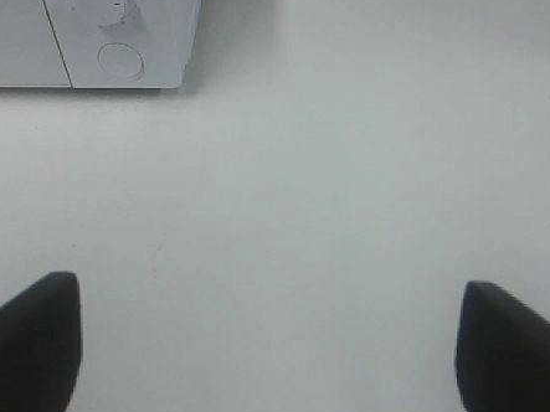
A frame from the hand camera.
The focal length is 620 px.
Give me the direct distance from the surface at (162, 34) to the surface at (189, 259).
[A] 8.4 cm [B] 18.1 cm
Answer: [B]
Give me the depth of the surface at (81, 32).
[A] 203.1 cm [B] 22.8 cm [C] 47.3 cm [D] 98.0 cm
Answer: [C]
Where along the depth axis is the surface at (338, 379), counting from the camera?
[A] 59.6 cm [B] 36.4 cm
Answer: [B]
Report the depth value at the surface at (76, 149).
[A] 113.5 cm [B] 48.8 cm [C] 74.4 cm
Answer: [B]
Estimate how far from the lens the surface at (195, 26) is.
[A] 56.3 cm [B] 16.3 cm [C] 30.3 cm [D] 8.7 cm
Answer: [A]
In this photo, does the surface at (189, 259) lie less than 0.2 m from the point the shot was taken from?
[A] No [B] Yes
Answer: [A]
